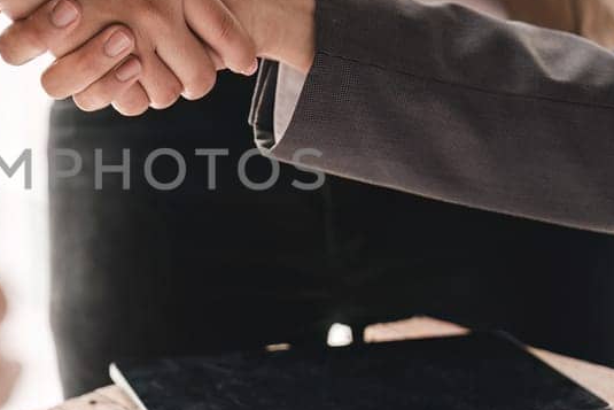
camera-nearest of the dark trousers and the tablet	The tablet.
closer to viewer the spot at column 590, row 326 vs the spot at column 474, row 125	The spot at column 474, row 125.
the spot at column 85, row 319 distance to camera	1.3m.
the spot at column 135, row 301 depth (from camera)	1.3m.
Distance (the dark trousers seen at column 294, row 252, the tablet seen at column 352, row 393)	0.3m.
